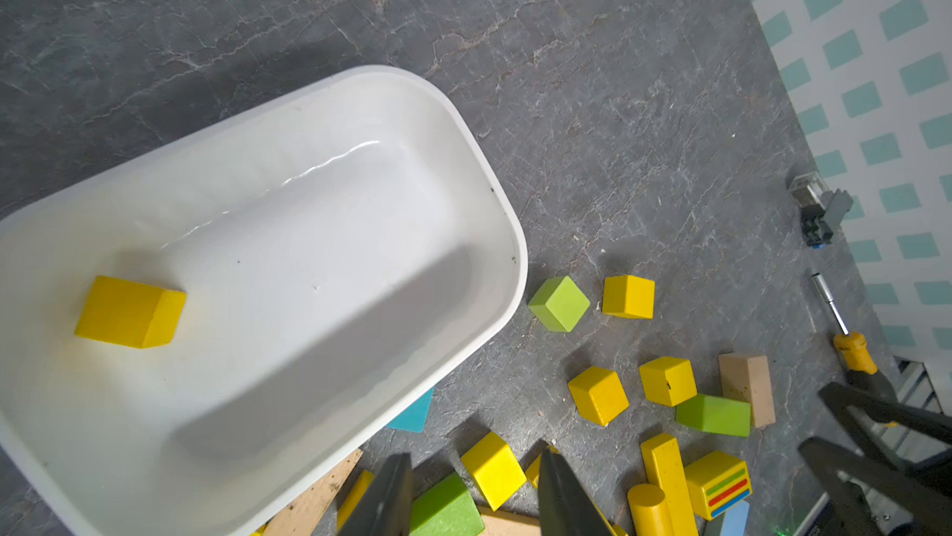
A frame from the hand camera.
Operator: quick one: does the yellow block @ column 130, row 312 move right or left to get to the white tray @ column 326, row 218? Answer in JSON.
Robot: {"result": "right"}
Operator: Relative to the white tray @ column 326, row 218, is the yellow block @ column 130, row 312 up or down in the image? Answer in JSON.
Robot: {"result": "down"}
